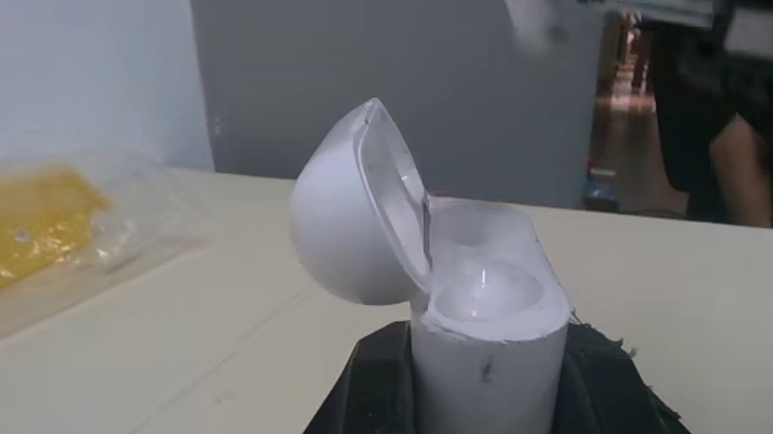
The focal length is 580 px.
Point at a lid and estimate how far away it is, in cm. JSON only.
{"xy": [360, 199], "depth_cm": 7.3}
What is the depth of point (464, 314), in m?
0.072
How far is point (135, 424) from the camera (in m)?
0.296
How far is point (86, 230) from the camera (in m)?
0.516
